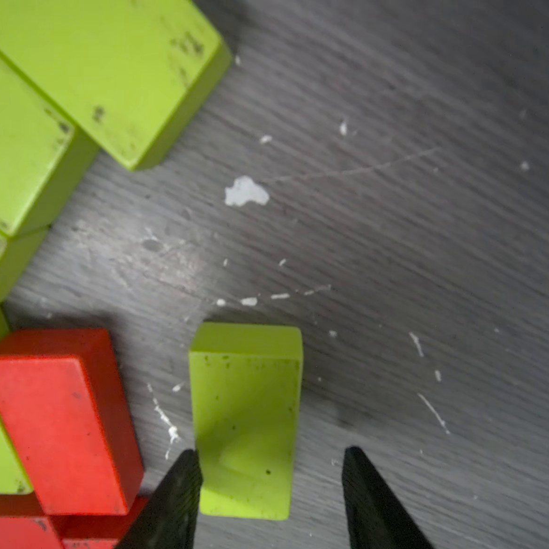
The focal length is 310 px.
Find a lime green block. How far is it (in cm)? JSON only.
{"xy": [245, 413], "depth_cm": 8.6}
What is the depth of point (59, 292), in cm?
8.9
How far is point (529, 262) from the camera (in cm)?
8.1
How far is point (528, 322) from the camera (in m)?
0.087
